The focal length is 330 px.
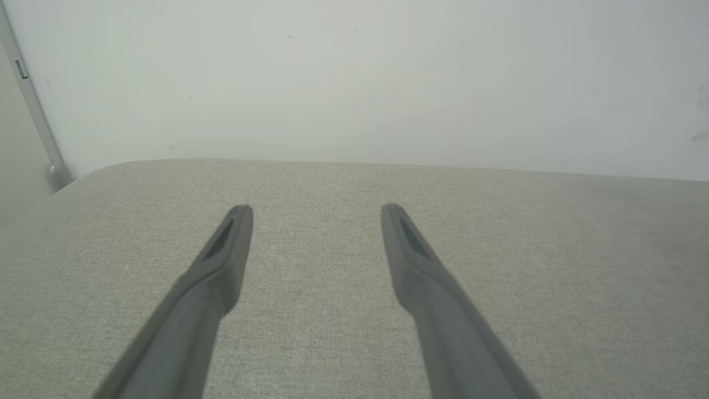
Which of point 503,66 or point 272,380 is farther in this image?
point 503,66

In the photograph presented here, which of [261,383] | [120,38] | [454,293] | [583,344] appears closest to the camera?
[454,293]

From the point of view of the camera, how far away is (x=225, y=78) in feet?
2.031

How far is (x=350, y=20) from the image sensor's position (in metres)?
0.569

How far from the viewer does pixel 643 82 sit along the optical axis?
63.2cm

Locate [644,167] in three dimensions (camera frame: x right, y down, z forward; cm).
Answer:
(62.7, -7.0, 72.5)

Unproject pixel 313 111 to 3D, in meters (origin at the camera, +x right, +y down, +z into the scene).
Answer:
(-0.084, -0.181, 0.654)

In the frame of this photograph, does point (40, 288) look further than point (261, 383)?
Yes

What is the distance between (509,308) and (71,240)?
409 mm

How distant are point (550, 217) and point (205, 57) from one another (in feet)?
2.055

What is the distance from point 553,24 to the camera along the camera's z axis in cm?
57.8

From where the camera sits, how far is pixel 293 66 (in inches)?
23.99

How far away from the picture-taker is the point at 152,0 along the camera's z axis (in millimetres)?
543

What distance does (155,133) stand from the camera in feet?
2.231

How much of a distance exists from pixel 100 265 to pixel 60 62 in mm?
602

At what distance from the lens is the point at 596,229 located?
14.14 inches

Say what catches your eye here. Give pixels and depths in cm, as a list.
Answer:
- grey vertical strip (24, 88): 60.0 cm

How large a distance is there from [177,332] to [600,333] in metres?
0.295
